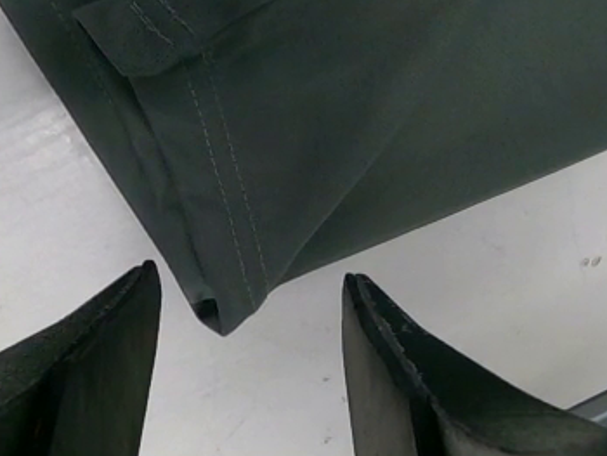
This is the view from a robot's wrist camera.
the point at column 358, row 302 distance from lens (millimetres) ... 127
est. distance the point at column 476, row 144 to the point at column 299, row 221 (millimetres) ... 67
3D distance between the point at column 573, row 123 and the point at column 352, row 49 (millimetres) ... 92
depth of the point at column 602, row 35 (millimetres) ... 227
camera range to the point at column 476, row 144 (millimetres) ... 236
